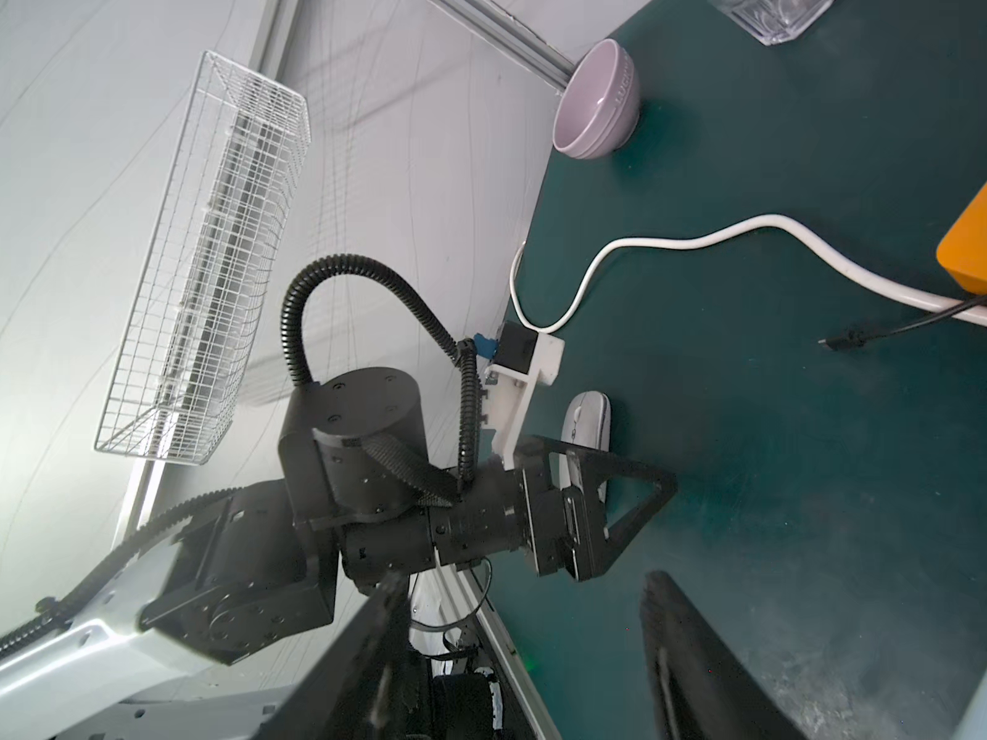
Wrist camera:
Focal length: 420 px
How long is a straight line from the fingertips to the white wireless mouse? 12 inches
